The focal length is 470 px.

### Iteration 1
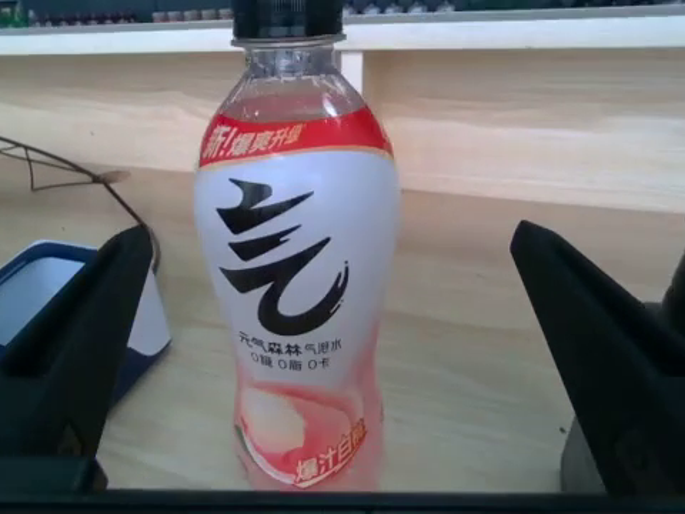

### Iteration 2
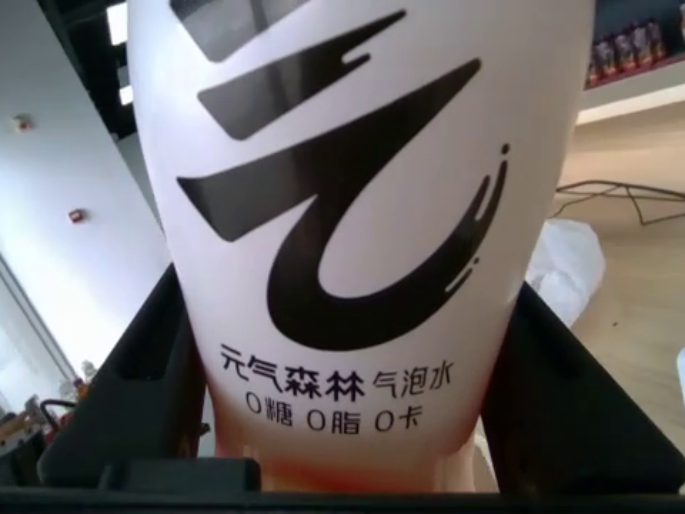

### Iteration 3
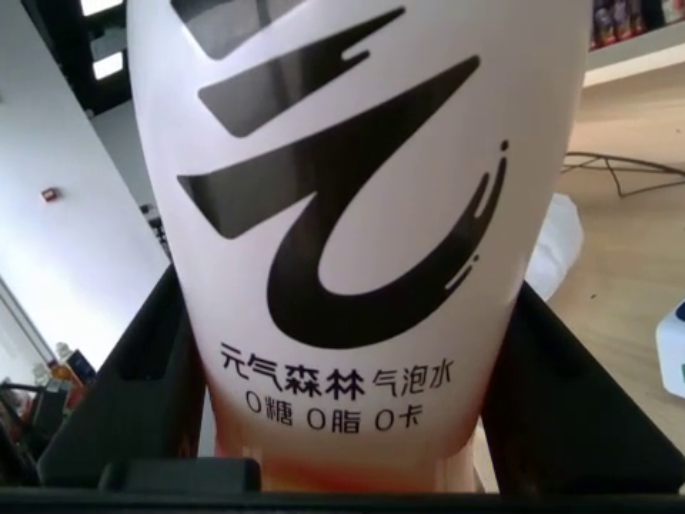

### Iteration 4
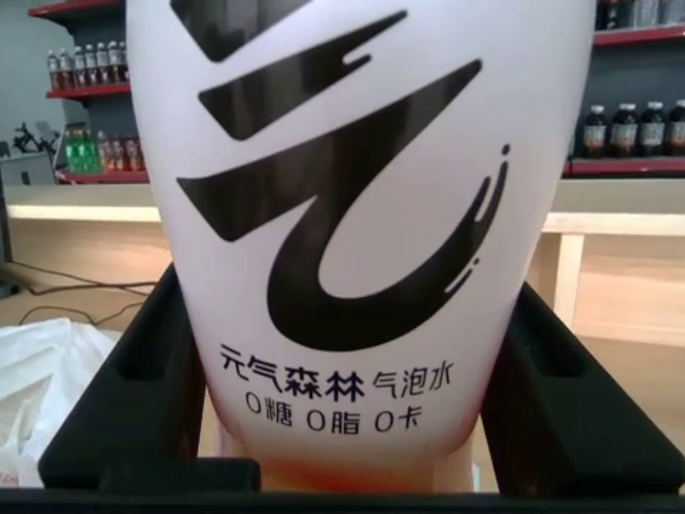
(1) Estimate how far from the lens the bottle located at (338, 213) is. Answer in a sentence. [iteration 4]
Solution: Measured from the camera, the bottle located at (338, 213) is 0.060 metres away.
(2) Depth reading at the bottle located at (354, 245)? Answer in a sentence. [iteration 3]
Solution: The z-distance from the camera to the bottle located at (354, 245) is 0.061 metres.
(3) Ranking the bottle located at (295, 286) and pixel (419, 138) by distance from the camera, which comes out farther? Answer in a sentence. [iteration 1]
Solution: Between the bottle located at (295, 286) and pixel (419, 138), the more distant from the lens is pixel (419, 138).
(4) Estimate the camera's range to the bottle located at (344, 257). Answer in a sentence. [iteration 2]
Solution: The picture puts the bottle located at (344, 257) at a depth of 0.062 metres.
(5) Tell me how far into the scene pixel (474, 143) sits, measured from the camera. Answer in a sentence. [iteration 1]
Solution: Along the camera's viewing axis, pixel (474, 143) is 0.471 metres out.
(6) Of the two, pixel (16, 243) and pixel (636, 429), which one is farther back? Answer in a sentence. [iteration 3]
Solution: Comparing how far pixel (16, 243) and pixel (636, 429) are from the camera, the farther is pixel (16, 243).
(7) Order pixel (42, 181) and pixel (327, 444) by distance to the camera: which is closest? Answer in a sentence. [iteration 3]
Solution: Of pixel (42, 181) and pixel (327, 444), the lower depth value goes to pixel (327, 444).
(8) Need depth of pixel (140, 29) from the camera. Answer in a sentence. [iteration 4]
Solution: Pixel (140, 29) appears at a camera distance of 0.058 metres.
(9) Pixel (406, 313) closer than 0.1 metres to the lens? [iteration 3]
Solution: yes
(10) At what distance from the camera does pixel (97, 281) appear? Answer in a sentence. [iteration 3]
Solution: The estimated depth of pixel (97, 281) from the camera is 3.043 metres.
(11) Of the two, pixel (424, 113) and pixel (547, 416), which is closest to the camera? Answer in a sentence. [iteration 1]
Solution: In the comparison between pixel (424, 113) and pixel (547, 416), the closer to the camera is pixel (547, 416).
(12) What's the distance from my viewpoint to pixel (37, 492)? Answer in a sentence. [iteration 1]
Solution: The z-distance from the camera to pixel (37, 492) is 0.053 metres.
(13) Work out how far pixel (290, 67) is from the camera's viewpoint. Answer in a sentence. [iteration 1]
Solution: The camera sees pixel (290, 67) at a depth of 0.120 metres.
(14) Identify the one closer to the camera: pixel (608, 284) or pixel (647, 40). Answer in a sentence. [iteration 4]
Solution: Of pixel (608, 284) and pixel (647, 40), the shallower in depth is pixel (608, 284).
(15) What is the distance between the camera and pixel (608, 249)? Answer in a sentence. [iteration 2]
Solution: Measured from the camera, pixel (608, 249) is 0.669 metres away.
